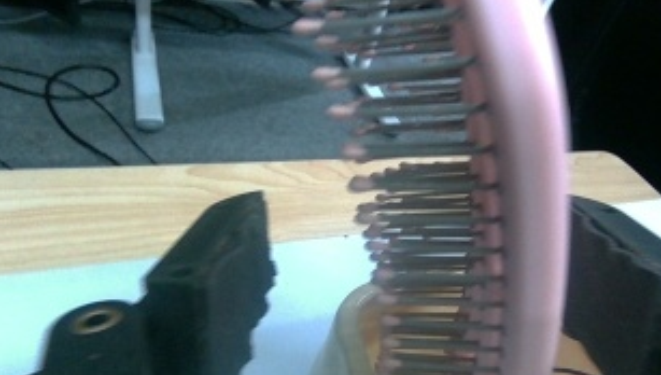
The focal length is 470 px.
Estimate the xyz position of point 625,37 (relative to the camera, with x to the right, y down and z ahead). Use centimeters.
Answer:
(80.3, -40.8, 123.0)

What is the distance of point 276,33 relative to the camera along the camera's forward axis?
1878 millimetres

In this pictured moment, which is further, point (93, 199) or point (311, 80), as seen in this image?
point (311, 80)

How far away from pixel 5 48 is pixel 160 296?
1656 mm

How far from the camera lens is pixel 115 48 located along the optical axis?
5.037ft

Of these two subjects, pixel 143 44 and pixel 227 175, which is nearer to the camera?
pixel 227 175

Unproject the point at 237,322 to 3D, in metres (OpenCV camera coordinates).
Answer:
(-0.016, 0.023, 0.081)

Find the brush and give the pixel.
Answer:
(491, 169)

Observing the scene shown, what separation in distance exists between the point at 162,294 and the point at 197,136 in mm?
1308

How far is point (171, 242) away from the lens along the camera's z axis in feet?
0.932

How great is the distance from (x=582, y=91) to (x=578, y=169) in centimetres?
101.2

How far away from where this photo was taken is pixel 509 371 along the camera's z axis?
0.061 meters

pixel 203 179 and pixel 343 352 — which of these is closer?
pixel 343 352

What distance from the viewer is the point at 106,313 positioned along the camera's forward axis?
7.0 centimetres

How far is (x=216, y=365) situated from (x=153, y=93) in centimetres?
139.3

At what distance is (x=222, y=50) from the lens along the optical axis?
1.683 meters

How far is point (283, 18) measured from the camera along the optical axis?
1.996 meters

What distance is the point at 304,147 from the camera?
139.4 centimetres
